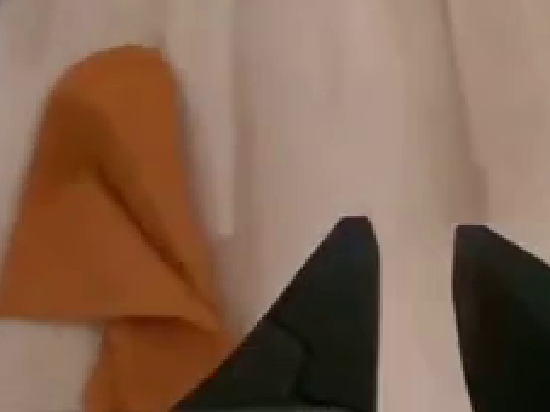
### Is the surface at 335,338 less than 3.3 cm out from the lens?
no

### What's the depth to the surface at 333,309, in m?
0.079 m, roughly.

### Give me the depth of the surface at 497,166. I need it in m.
I'd estimate 0.406 m.

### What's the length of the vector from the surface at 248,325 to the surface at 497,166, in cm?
That's roughly 15.7 cm.

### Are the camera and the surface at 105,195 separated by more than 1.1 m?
no

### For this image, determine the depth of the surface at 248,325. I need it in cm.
The surface at 248,325 sits about 42.9 cm away.

